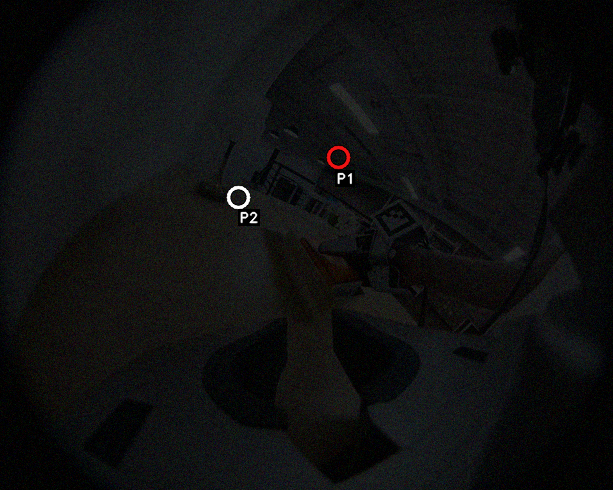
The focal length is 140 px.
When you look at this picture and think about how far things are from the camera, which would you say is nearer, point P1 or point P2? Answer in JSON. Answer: {"result": "point P2"}
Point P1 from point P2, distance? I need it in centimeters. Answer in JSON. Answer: {"result_cm": 554.5}
